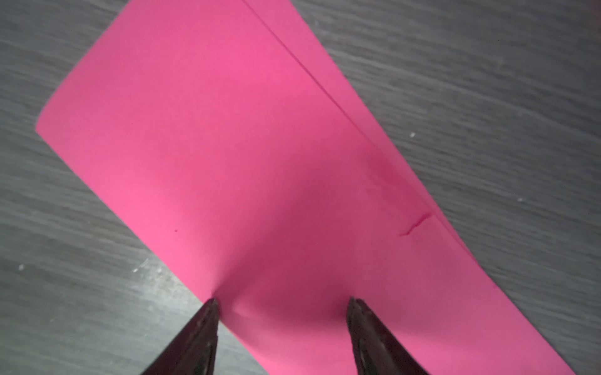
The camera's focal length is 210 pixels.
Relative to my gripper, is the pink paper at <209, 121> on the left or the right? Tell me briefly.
Looks like left.
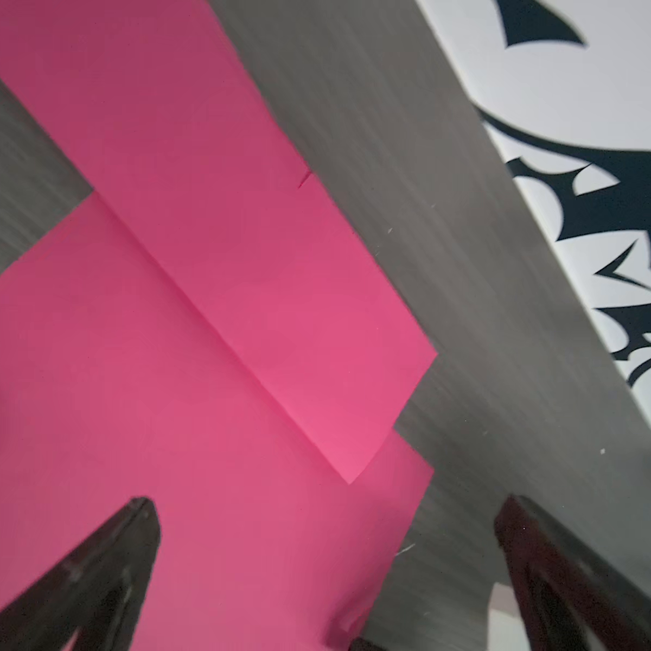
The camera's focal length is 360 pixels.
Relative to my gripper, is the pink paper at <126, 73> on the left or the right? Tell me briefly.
Looks like left.
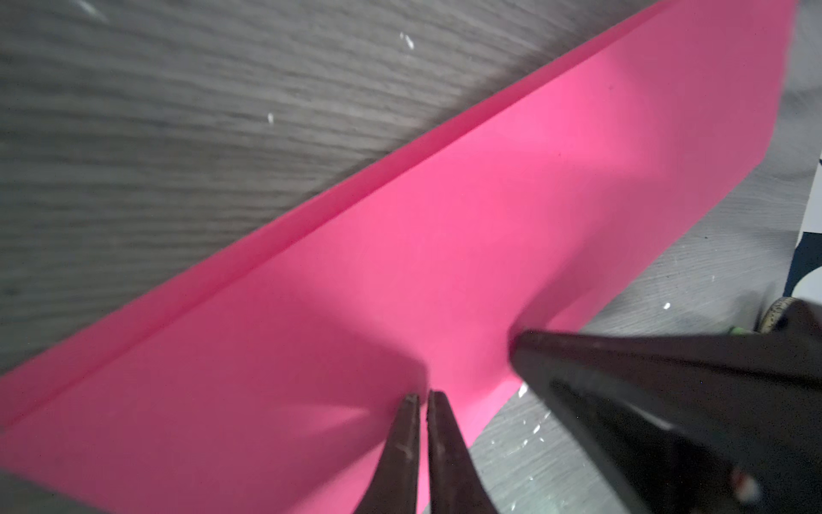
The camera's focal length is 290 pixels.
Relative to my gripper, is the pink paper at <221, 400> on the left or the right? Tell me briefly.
Looks like left.
